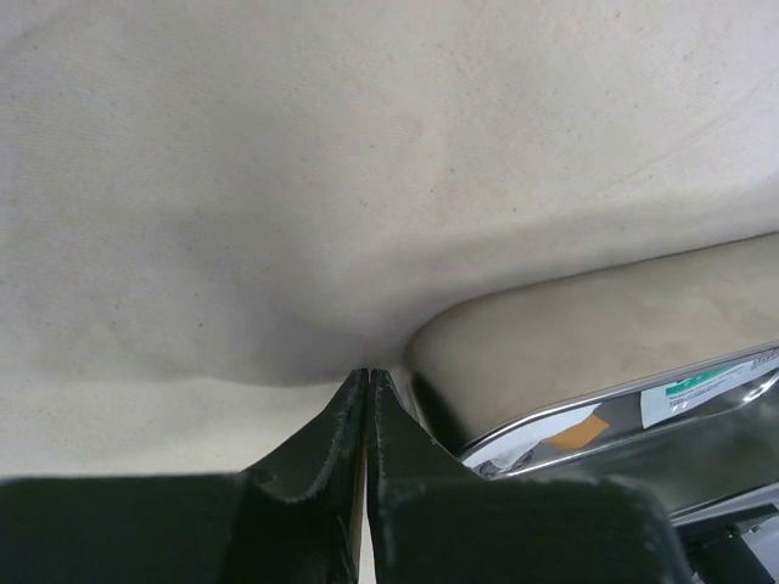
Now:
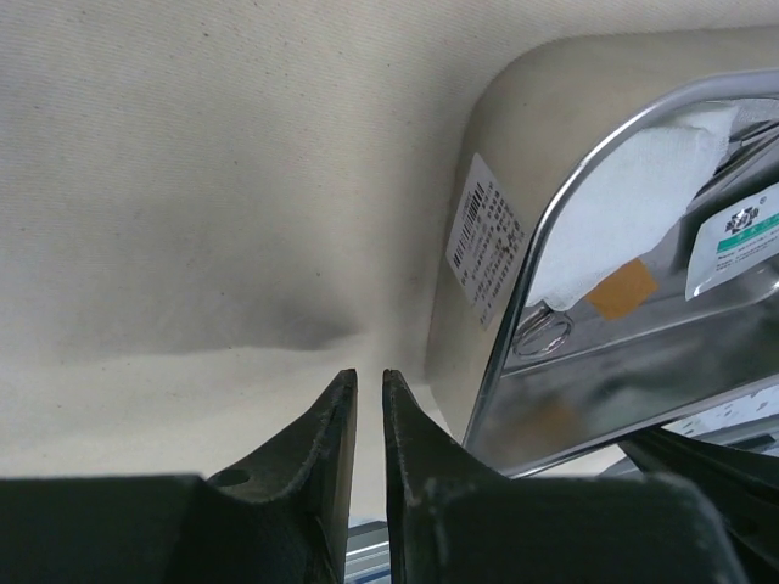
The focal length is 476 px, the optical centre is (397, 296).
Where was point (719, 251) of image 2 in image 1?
[669, 394]
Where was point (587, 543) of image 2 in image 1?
on the gripper
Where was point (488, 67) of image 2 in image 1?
[422, 313]
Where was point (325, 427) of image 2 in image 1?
on the gripper
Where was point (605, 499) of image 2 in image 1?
on the gripper
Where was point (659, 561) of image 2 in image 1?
on the gripper
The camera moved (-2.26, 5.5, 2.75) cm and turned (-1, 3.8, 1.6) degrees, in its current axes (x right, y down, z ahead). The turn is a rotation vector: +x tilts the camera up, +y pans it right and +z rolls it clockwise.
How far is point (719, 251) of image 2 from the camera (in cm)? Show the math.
In image 1: (669, 394)
Lens distortion: small
Corrected for the turn = (669, 394) rotated by (1, -3.8, -1.6) degrees = (630, 375)
Shift in y = 375 - 251 = 124 px
Pixels from centre = 375 - 296 = 79 px
Depth = (focal length · move down - pixels from centre · move ahead) / shift = (476 · 5.5 - 79 · 2.75) / 124 = (2618 - 217.25) / 124 = 2400.75 / 124 = 19.4 cm
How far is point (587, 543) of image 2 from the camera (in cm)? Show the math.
In image 1: it moves with the camera, so can't triangulate
Depth ≈ 3.1 cm
